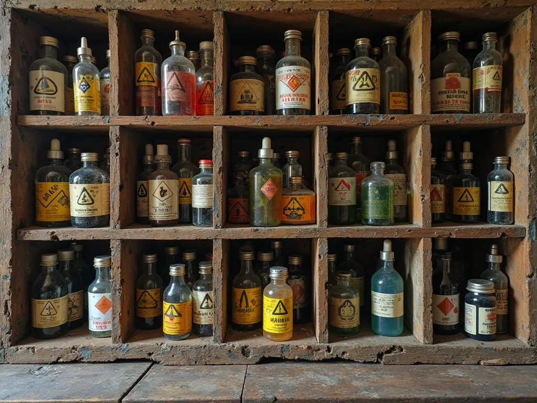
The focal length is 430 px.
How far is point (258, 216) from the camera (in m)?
0.66
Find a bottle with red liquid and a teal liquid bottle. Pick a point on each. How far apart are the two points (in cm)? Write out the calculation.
Bottle with red liquid: pixel (178, 81), depth ≈ 65.9 cm
Teal liquid bottle: pixel (387, 296), depth ≈ 66.3 cm
Offset across the image ≈ 45.7 cm
Depth offset = 66.3 − 65.9 = 0.4 cm
Distance = √(offset across the image² + depth offset²) = √(45.7² + 0.4²) = 45.7 cm
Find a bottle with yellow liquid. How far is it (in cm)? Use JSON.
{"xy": [277, 307], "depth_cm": 64.4}
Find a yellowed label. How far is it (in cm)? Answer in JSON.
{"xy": [87, 94], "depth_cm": 66.3}
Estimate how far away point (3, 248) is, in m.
0.64
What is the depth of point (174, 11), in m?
0.65
